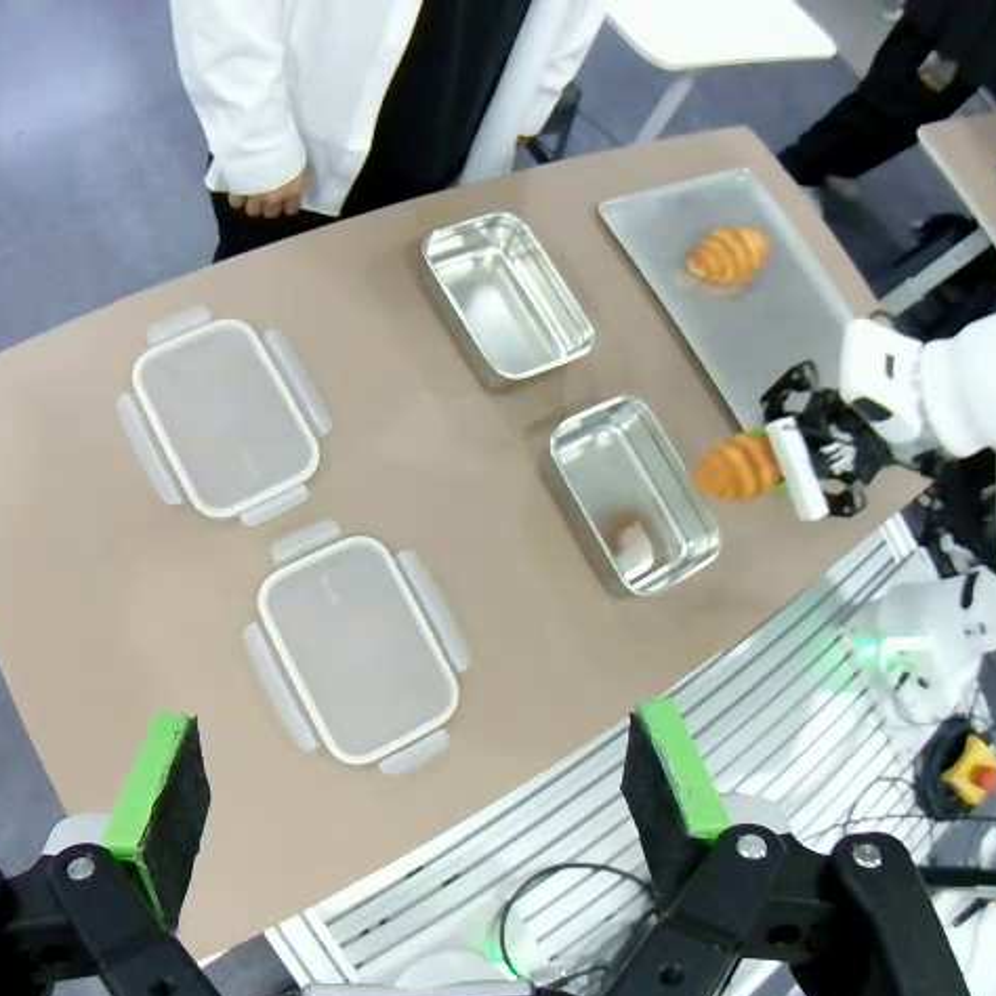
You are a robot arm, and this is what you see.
Panning which way, right or left, would be sensible if you want the lid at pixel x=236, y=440 centred in the shot?
Left
Which direction, right or left, would a camera pan that heads away from the lid?
Right
